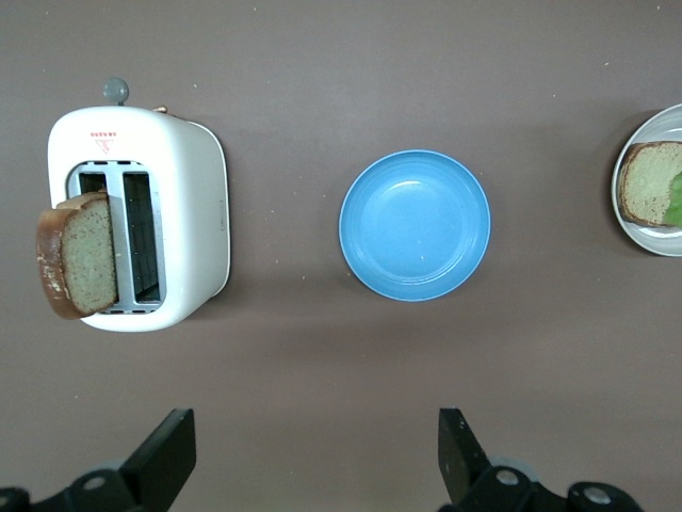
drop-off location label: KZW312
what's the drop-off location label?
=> KZW312
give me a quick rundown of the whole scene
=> A white toaster sits on the left with a slice of bread in one of its two slots, and an empty blue plate is in the middle of a brownish-grey surface. On the right, a white plate cut off by the frame holds bread with something green and leafy on it. Two black gripper parts show along the bottom edge.
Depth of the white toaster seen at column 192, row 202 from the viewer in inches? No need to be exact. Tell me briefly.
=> About 16 inches.
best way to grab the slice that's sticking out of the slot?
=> Pinch it gently by the exposed crust and pull it straight out so it doesn't squash or tear.
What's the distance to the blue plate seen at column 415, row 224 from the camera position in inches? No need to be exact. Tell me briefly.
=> Estimated at 22 inches.
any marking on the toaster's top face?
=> small red print with a triangle
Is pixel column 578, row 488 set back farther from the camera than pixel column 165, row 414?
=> Nope.
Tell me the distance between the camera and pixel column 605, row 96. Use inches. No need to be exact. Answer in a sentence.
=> The depth is 21 inches.
